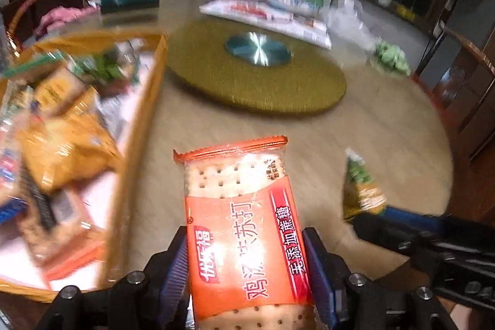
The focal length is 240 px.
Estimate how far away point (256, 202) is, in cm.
12.0
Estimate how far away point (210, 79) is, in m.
0.294
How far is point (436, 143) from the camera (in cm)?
37.6
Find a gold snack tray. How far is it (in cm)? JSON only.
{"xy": [139, 134], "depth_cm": 17.6}
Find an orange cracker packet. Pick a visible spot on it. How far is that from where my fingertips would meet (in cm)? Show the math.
Where the fingertips would meet: pixel (245, 235), depth ≈ 13.1 cm
Orange cracker packet: pixel (244, 239), depth ≈ 10.9 cm
Forward = object depth − fingertip depth = 10.9 − 13.1 = -2.2 cm
Right of the fingertips ≈ 0.0 cm
Down from the fingertips ≈ -0.4 cm
Distance = √(forward² + right² + down²) = √((-2.2)² + 0.0² + (-0.4)²) = 2.2 cm
